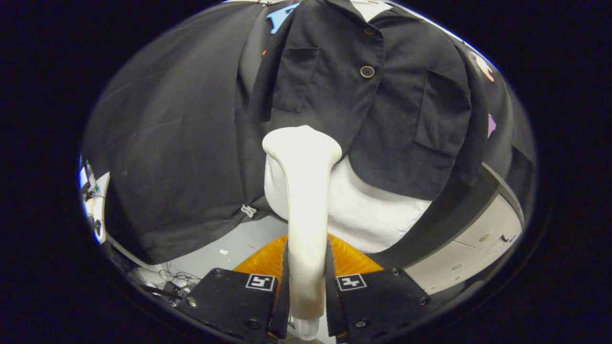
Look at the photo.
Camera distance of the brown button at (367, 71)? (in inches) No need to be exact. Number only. 6
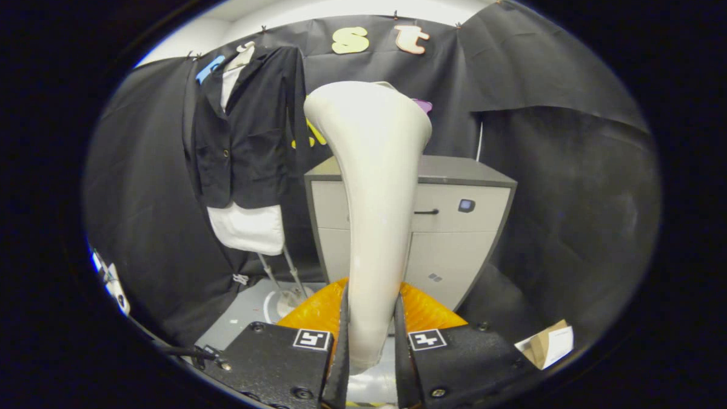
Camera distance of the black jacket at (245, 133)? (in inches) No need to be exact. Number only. 18
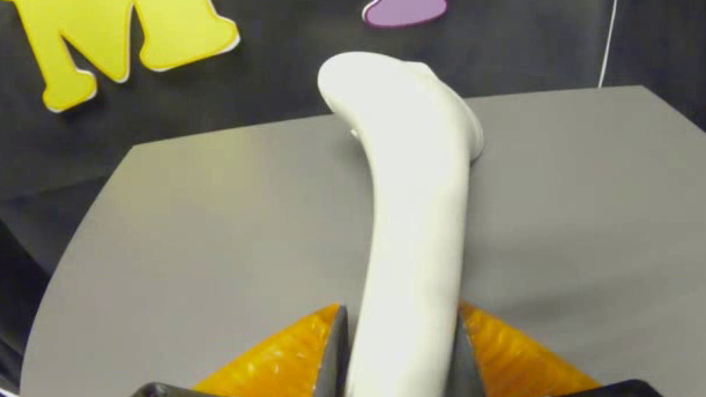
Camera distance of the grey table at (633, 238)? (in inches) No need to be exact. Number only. 6
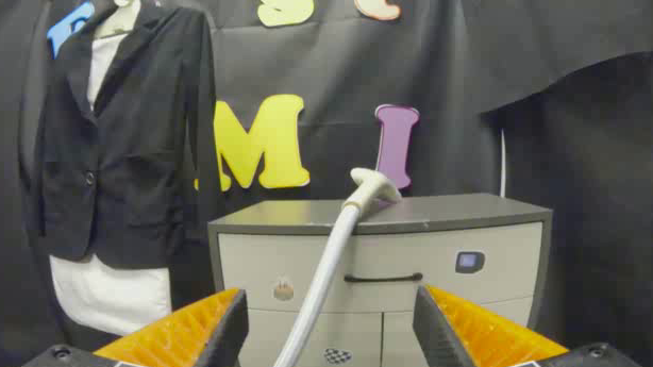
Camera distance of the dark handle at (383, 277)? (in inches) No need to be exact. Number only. 19
